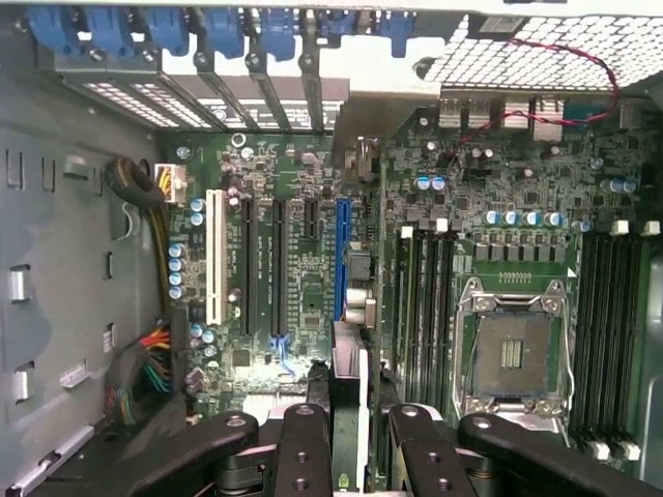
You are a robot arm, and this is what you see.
Query: Can you tell if the motherboard seen at (x=518, y=259) is closer to the camera than the gpu seen at (x=350, y=368)?
Result: No
Query: Between the motherboard seen at (x=518, y=259) and the gpu seen at (x=350, y=368), how far is it?
Result: 0.182 m
Query: Say the depth of the spot at pixel (x=205, y=213).
Result: 0.264 m
